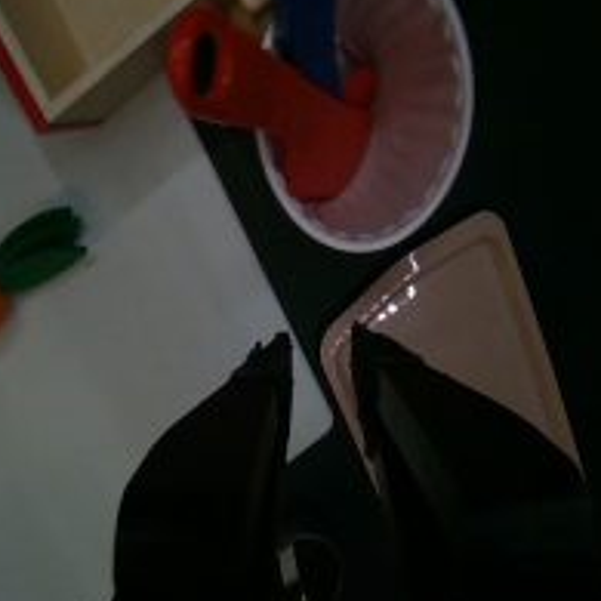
1. Quick sanity check: the red cup located at x=386, y=94 more than 720 mm out from the camera?
No
2. How far is the point at x=1, y=288 from me, looking through this camera? (in millimeters) Reply in plain English.
The point at x=1, y=288 sits about 301 mm away.
3. distance camera the point at x=84, y=343
(in millimeters) Reply in plain English.
330 mm from the camera.
4. Estimate the distance between the camera and the point at x=155, y=152. (in millimeters) Reply in plain English.
The camera is 315 mm from the point at x=155, y=152.
5. Please report the distance between the lens and the point at x=186, y=155. (in millimeters) Reply in plain English.
I'd estimate 318 mm.
6. Which of the point at x=380, y=38 and the point at x=318, y=423 is at the front, depth-wise? Reply in plain English.
That would be the point at x=380, y=38.
7. From where this photo was taken, how far away is the point at x=476, y=288? (in millimeters) Reply in plain English.
That's 357 mm.
8. How far is the red cup located at x=386, y=94 to the point at x=318, y=423? (in millimeters) Reply in plain English.
Approximately 180 mm.
